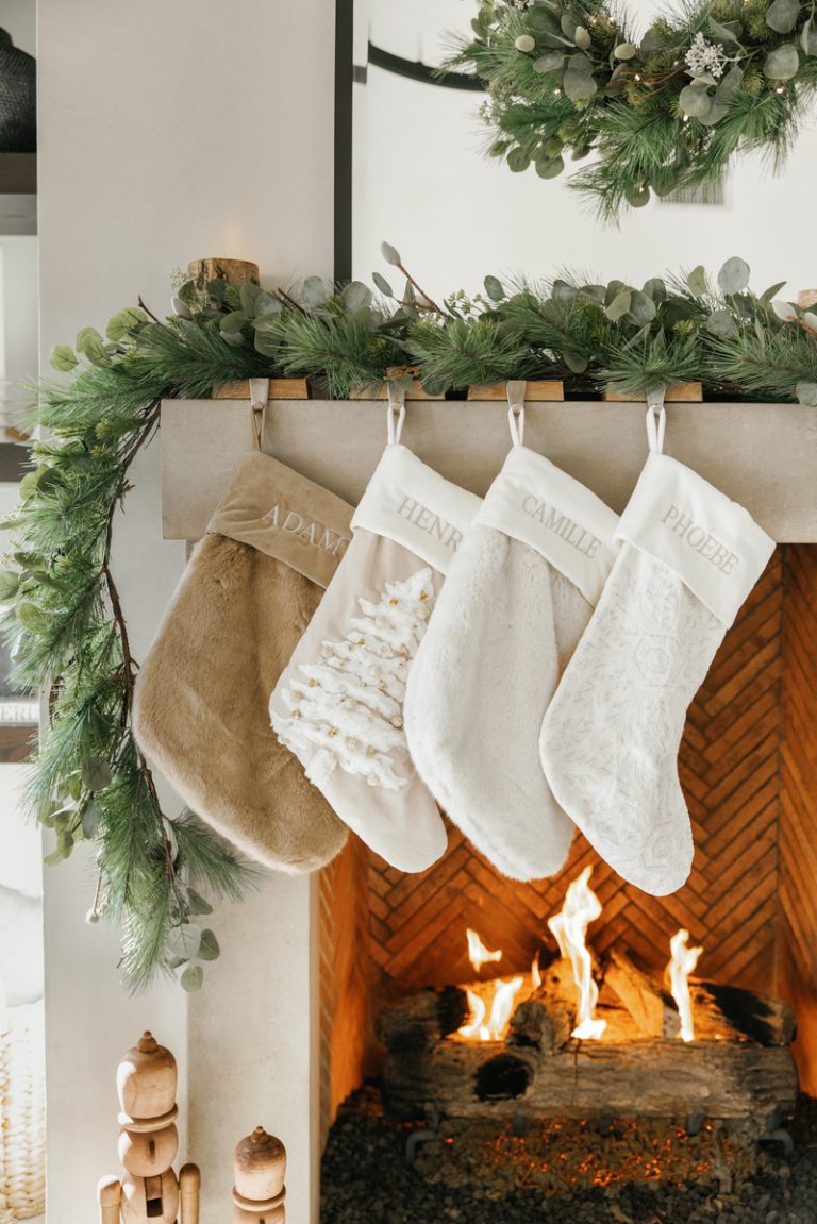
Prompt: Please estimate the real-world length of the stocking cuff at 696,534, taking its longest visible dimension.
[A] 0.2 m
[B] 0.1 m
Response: A

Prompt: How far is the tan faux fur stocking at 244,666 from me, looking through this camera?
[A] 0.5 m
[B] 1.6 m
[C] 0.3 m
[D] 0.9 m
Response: B

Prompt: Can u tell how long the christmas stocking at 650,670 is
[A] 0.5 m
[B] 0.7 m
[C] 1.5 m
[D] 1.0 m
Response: A

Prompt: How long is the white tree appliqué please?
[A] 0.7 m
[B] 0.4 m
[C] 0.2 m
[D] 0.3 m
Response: D

